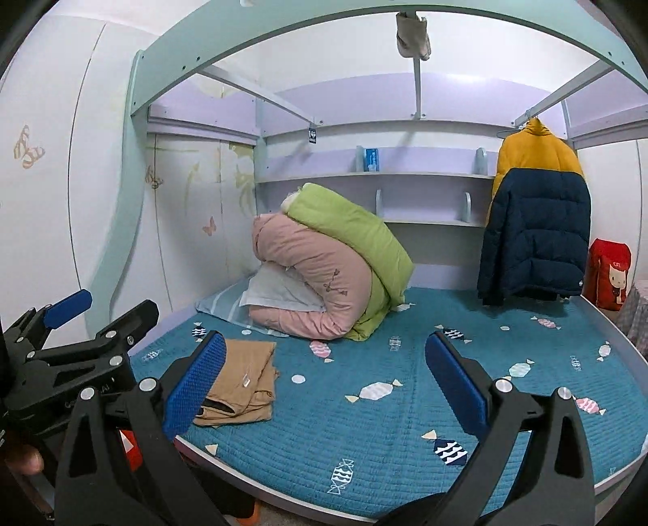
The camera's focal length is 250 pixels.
**Work out how far the surface at [479, 183] is from the surface at [469, 257]. I need it in metres.**
0.411 m

**Is the surface at [455, 357] nearer to the camera than the hanging jacket at [535, 227], or the other way round?**
the surface at [455, 357]

**Tell me how far into the scene the surface at [479, 183] sits, measured from the camera. I need it in metres.**
1.039 m

**Report the depth value at the surface at [269, 312]. I need it in metres.**
0.952 m

**Work out how far the surface at [172, 117] is from the camera's viewpoint. I need it in metres.**
0.777 m

**Let me know the depth of the surface at [348, 269]. I need it in metres.**
0.879 m

**Depth of the surface at [412, 197] from the viewer in metres?**
1.213 m

